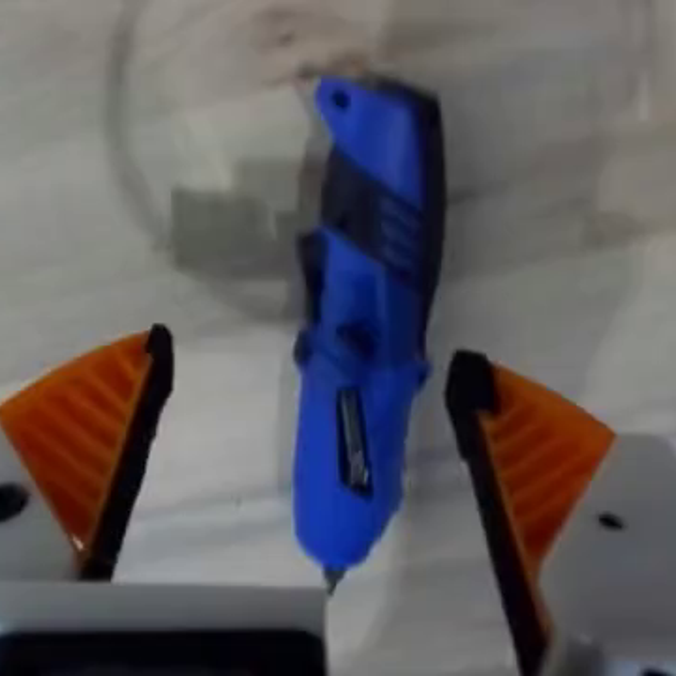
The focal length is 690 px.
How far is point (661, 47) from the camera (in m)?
0.249
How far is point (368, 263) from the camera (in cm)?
24.7
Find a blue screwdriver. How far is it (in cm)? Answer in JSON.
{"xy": [372, 246], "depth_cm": 24.4}
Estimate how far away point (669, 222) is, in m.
0.275
